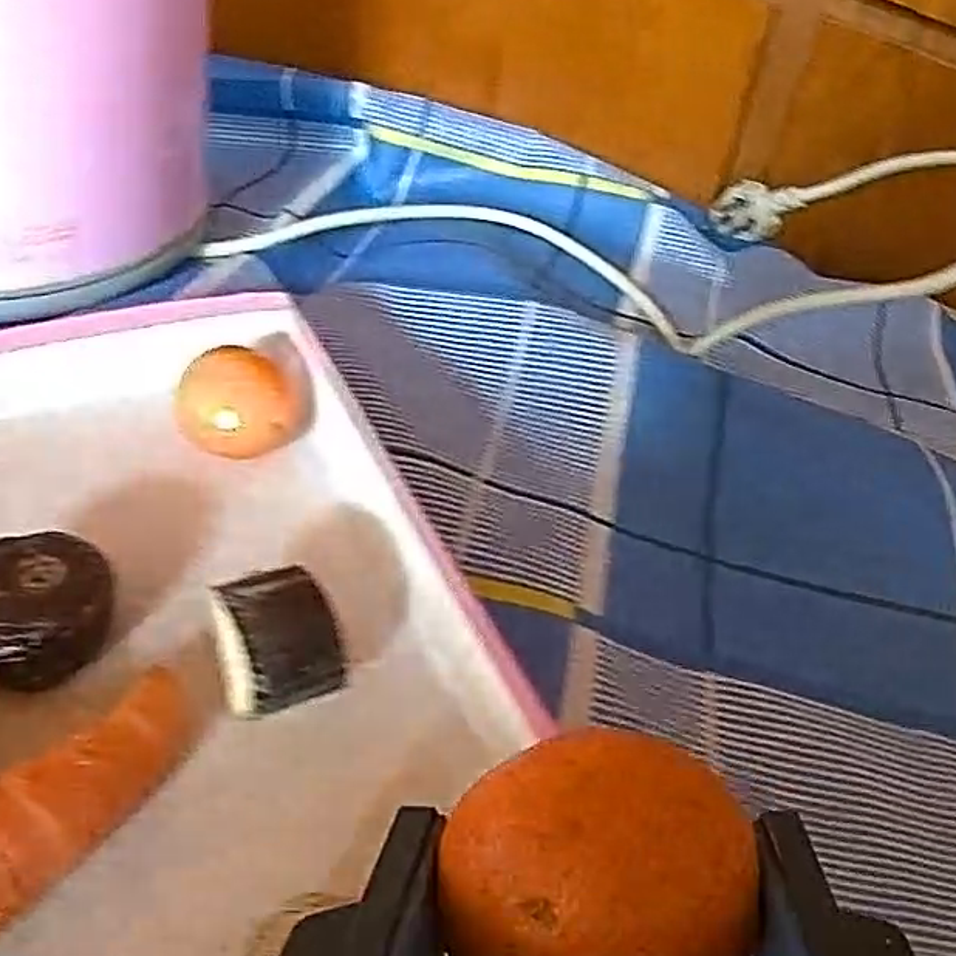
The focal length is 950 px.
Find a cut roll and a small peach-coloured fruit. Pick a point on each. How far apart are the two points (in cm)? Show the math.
Cut roll: at (282, 638), depth ≈ 19.8 cm
Small peach-coloured fruit: at (240, 398), depth ≈ 25.9 cm
Difference in the image plane ≈ 7.4 cm
Depth difference = 25.9 - 19.8 = 6.1 cm
Straight-line distance = √(difference in the image plane² + depth difference²) = √(7.4² + 6.1²) = 9.6 cm
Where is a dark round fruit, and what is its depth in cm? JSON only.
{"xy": [34, 588], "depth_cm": 19.4}
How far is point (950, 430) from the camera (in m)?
0.412
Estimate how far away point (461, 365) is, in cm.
34.5
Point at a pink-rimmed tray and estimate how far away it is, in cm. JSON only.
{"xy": [62, 418], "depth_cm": 26.6}
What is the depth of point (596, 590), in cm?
27.7
